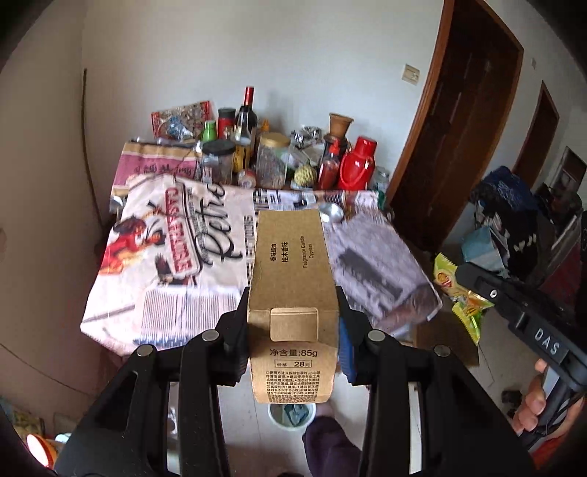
- Do you know how wide the brown cardboard box at (x=292, y=320) is?
A) 38 millimetres
B) 80 millimetres
C) 18 millimetres
- A
- Looking at this photo, what's the depth of the brown cardboard box at (x=292, y=320)?
A) 187 millimetres
B) 42 millimetres
C) 20 millimetres
D) 89 millimetres
- D
